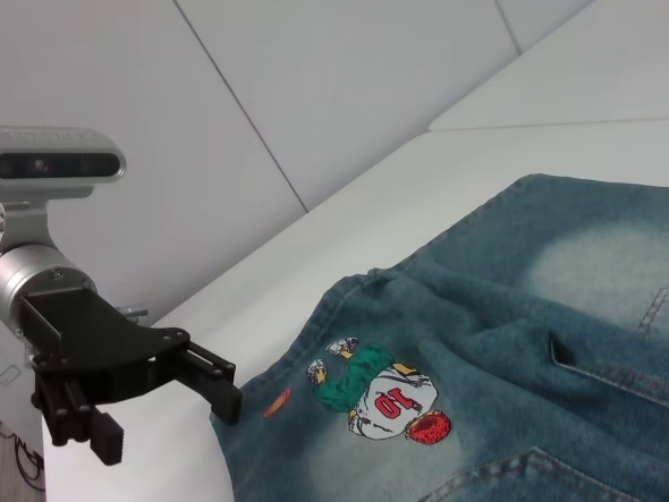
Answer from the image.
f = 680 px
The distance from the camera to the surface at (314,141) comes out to 89.2cm.
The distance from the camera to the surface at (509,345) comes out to 38.1cm.
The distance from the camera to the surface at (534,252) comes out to 50.5cm.
